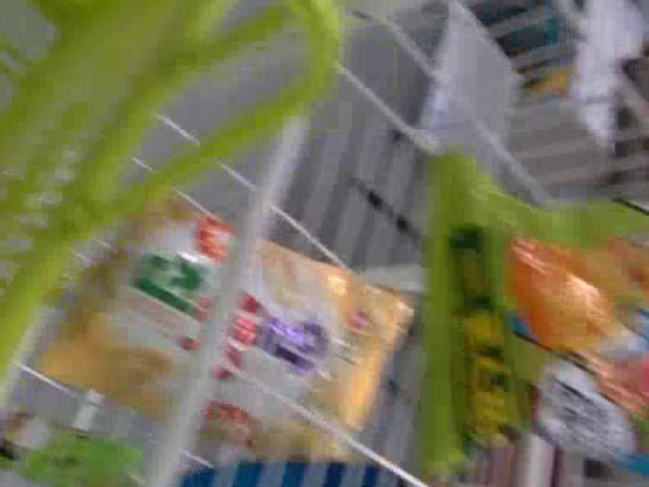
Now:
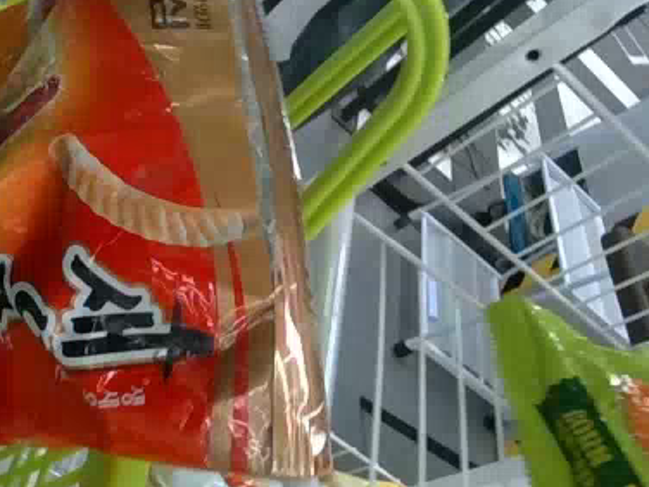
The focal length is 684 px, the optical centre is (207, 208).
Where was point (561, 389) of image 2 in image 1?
[460, 232]
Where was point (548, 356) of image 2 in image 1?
[464, 202]
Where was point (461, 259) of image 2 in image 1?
[484, 58]
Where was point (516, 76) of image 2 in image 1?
out of view
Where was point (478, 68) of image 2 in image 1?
out of view
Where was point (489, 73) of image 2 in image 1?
out of view
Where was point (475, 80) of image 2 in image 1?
out of view
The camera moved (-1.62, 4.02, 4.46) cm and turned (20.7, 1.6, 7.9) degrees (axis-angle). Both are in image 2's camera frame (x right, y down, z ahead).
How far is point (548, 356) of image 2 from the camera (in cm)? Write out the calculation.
Same point in image 1: (464, 202)
Lens distortion: small
Corrected for the turn = (464, 202) rotated by (-20.7, -1.6, -7.9) degrees = (470, 420)
Shift in x = 470 - 548 = -78 px
Pixels from centre = 470 - 207 = 263 px
Depth = (focal length * move right - pixels from centre * move ahead) / shift = (684 * (-1.62) - 263 * 4.46) / (-78) = (-1108.08 - 1172.98) / (-78) = -2281.06 / (-78) = 29.2 cm
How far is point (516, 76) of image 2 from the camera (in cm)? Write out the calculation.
Same point in image 1: out of view, so can't triangulate
Estimated depth ≈ 25.5 cm
